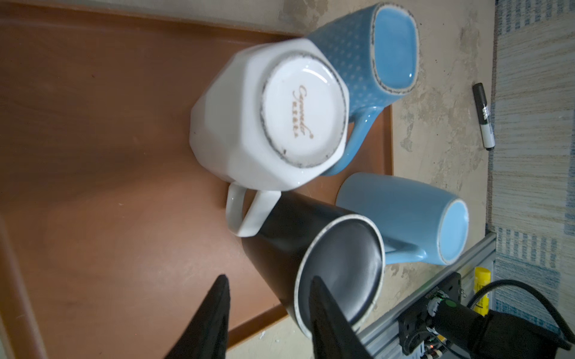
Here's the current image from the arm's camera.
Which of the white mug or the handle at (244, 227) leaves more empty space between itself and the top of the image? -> the handle
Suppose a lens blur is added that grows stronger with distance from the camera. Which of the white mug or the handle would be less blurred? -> the white mug
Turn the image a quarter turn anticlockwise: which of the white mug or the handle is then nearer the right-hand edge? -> the handle
